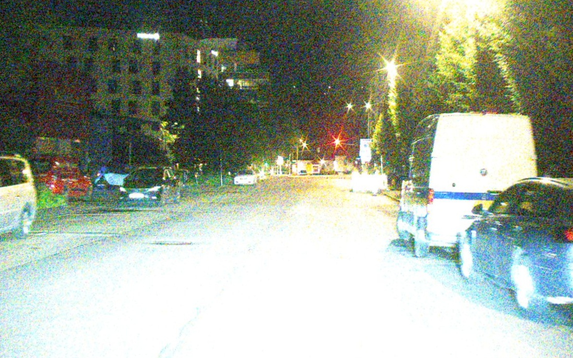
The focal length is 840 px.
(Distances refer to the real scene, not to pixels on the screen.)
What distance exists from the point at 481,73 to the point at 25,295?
67.8 feet

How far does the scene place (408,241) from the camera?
61.3 ft

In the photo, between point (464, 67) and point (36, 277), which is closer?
point (36, 277)

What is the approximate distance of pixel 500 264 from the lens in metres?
10.5

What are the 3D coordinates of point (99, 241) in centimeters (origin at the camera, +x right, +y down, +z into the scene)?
(-383, 122, 1712)

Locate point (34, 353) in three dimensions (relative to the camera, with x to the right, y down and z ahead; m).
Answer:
(-2.08, 1.37, 6.92)

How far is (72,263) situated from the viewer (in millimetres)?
13427

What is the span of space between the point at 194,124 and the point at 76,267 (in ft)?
213

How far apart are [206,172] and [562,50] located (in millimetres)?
57294

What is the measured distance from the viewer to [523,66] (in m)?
23.2

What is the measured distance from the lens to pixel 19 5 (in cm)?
1966

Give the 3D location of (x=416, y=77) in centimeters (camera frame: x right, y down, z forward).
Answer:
(651, -485, 4240)

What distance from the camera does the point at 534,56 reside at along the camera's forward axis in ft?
74.8

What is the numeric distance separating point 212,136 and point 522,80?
186 feet

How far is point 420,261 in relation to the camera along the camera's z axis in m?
14.7

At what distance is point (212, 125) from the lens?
77.7m

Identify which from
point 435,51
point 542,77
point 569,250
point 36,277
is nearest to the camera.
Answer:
point 569,250

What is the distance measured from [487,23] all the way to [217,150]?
170 ft

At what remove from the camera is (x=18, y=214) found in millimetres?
17292

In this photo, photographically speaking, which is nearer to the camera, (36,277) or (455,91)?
(36,277)

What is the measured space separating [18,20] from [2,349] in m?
14.8

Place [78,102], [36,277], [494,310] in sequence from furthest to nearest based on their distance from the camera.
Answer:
[78,102]
[36,277]
[494,310]

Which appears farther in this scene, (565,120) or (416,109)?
(416,109)
